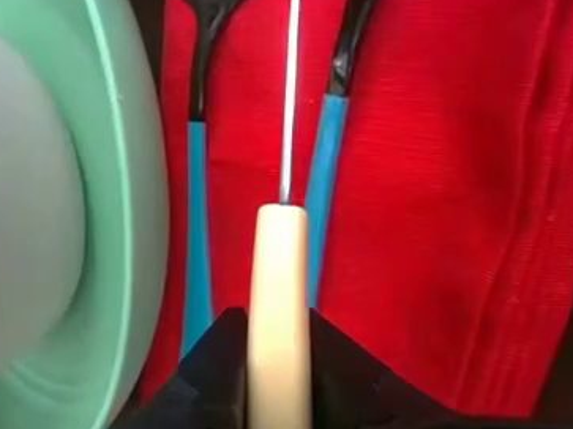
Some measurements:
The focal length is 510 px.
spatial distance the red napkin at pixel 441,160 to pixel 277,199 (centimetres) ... 4
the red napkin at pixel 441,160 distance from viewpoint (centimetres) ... 11
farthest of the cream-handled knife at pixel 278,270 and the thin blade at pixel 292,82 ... thin blade
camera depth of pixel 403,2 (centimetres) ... 11
